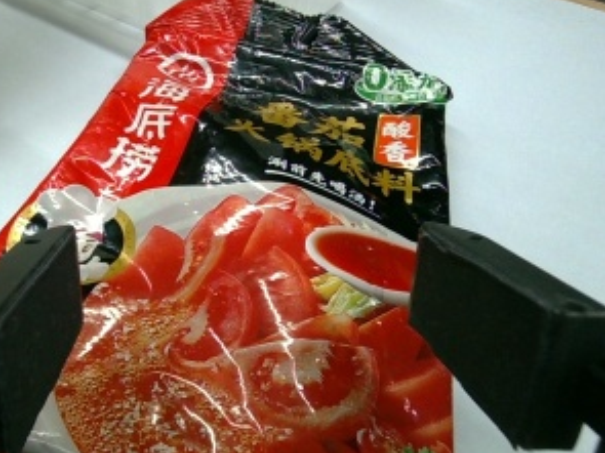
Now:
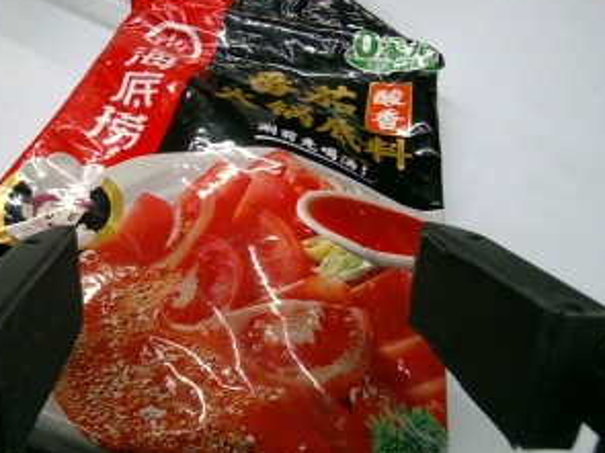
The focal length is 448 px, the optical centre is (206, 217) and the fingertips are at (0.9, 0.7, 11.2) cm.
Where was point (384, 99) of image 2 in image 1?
[392, 131]
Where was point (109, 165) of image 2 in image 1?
[123, 196]
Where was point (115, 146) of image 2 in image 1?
[129, 178]
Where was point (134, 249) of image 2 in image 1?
[146, 282]
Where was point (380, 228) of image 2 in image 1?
[387, 265]
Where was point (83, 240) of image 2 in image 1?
[96, 274]
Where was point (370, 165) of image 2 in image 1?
[378, 198]
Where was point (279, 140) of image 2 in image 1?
[289, 175]
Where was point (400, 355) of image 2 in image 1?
[407, 394]
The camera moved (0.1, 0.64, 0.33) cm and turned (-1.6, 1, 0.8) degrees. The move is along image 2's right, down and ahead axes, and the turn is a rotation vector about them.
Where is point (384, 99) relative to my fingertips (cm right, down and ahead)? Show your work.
In image 1: (392, 131)
Lens distortion: small
With the camera's turn undone = (392, 131) rotated by (1.6, -1, -0.8) degrees = (383, 116)
Disparity in y = 116 - 99 = 17 px
Pixels from centre = 116 - 217 = -101 px
Depth = (focal length * move down - pixels from centre * move ahead) / disparity = (448 * 0.64 - (-101) * 0.33) / 17 = (286.72 - (-33.33)) / 17 = 320.05 / 17 = 18.8 cm
Right of the camera = (x - centre x) * depth / focal length = (384 - 206) * 18.8 / 448 = 7.5 cm
Down from the camera = (y - centre y) * depth / focal length = (99 - 217) * 18.8 / 448 = -5.0 cm
From the fingertips = (right, down, depth) - fingertips = (7.5, -5.0, 18.8) - (0.9, 0.7, 11.2) = (6.6, -5.7, 7.6) cm
Between the fingers? no
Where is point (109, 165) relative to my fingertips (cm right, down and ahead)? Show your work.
In image 1: (123, 196)
Lens distortion: small
With the camera's turn undone = (123, 196) rotated by (1.6, -1, -0.8) degrees = (114, 185)
Disparity in y = 185 - 165 = 20 px
Pixels from centre = 185 - 217 = -32 px
Depth = (focal length * move down - pixels from centre * move ahead) / disparity = (448 * 0.64 - (-32) * 0.33) / 20 = (286.72 - (-10.56)) / 20 = 297.28 / 20 = 14.9 cm
Right of the camera = (x - centre x) * depth / focal length = (109 - 206) * 14.9 / 448 = -3.2 cm
Down from the camera = (y - centre y) * depth / focal length = (165 - 217) * 14.9 / 448 = -1.7 cm
From the fingertips = (right, down, depth) - fingertips = (-3.2, -1.7, 14.9) - (0.9, 0.7, 11.2) = (-4.1, -2.4, 3.7) cm
Between the fingers? no
